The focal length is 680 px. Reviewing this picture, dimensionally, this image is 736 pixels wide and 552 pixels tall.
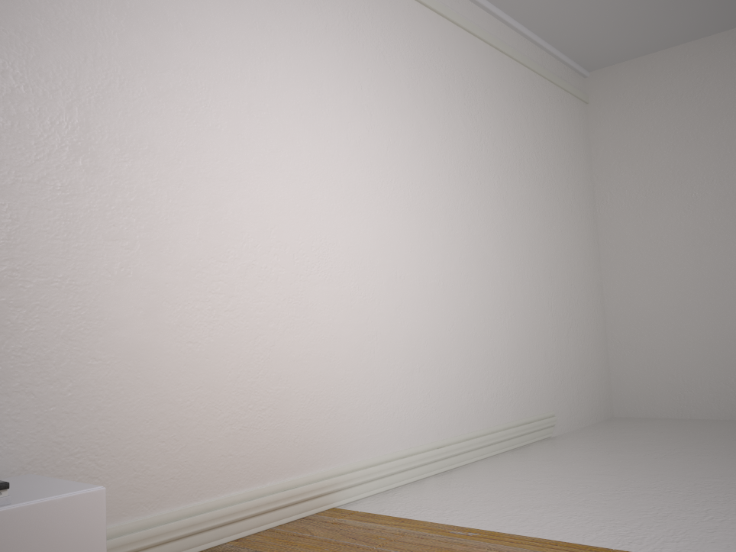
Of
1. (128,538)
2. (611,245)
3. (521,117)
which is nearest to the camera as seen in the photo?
(128,538)

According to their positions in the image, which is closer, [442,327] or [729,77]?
[442,327]

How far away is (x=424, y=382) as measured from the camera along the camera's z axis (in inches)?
154

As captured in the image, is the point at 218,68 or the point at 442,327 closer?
the point at 218,68

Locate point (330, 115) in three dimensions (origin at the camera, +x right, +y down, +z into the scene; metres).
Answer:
(-0.20, -0.83, 3.53)

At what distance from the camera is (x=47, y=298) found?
233 cm

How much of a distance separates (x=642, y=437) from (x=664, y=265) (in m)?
1.73

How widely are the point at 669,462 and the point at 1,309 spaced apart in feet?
11.5

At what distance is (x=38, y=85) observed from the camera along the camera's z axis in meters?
2.38

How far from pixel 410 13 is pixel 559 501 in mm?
2961

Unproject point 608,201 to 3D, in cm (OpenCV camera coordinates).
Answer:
(222, -68, 616)

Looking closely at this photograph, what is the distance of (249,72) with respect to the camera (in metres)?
3.13

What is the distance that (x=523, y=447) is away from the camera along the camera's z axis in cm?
469

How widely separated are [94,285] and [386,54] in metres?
2.29

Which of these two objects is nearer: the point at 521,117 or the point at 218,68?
the point at 218,68

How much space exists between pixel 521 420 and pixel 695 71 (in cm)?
341

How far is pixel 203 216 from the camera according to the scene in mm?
2853

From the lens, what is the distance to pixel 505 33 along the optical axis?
17.0ft

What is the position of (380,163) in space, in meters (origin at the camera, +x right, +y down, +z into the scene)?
(0.07, -0.63, 3.81)

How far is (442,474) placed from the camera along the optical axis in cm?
393

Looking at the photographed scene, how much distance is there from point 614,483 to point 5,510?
111 inches

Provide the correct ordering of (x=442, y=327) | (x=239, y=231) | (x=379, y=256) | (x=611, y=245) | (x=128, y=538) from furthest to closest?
(x=611, y=245)
(x=442, y=327)
(x=379, y=256)
(x=239, y=231)
(x=128, y=538)

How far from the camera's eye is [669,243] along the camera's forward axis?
5.79 m
